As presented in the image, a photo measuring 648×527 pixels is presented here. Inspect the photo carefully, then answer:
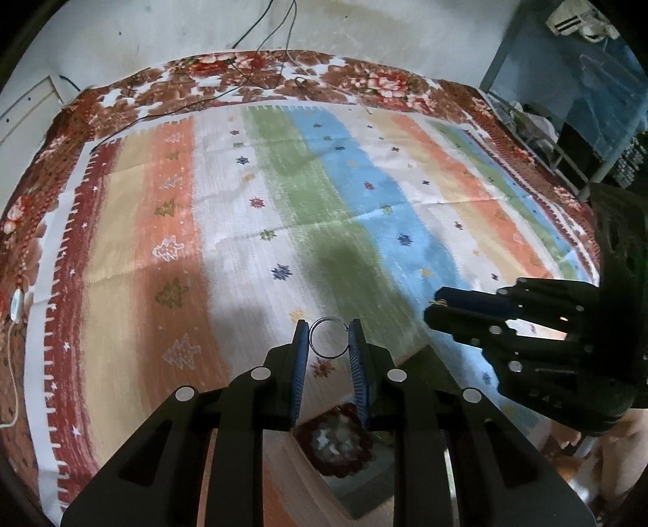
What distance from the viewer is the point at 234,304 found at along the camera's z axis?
0.818 feet

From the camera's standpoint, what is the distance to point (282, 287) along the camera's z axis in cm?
27.5

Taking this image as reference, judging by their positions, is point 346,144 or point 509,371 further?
point 346,144

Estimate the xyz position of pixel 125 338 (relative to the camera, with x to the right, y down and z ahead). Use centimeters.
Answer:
(-21.7, 7.5, 19.3)

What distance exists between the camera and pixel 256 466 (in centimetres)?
4.4

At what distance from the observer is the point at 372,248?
0.34 meters

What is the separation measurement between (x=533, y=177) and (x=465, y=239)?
760 millimetres

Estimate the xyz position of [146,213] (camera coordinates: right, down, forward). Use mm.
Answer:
(-262, -80, 283)

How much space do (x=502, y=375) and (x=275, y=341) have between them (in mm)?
203

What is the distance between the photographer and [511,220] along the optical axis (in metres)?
0.49

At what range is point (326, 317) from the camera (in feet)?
0.87

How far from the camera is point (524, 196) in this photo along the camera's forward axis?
0.60m

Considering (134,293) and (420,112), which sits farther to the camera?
(420,112)

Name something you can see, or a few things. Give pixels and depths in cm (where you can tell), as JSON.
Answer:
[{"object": "striped cloth", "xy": [284, 195], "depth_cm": 35.6}, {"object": "metal rack", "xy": [572, 166]}, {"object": "thin silver ring", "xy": [329, 343]}]

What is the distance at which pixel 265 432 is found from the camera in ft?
0.60

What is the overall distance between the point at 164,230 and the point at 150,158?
0.21 m

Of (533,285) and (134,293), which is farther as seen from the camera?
(134,293)

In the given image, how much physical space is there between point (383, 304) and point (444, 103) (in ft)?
3.41
